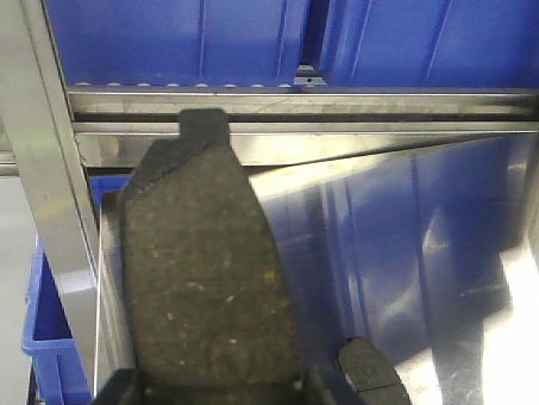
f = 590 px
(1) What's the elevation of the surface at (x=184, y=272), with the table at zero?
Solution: Around 25.7 cm
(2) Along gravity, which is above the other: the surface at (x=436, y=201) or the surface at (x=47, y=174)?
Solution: The surface at (x=47, y=174)
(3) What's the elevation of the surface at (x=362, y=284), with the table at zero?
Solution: Around 0.0 cm
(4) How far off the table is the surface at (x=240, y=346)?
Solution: Around 24.7 cm
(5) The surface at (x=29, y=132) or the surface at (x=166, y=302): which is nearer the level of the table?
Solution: The surface at (x=29, y=132)
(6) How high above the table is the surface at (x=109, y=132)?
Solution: Around 5.9 cm
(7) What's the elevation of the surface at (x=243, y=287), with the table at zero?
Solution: Around 25.5 cm
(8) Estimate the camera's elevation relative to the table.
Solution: Around 32.5 cm
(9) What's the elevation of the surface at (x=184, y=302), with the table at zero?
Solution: Around 25.4 cm
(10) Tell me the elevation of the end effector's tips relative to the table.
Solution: Around 22.8 cm
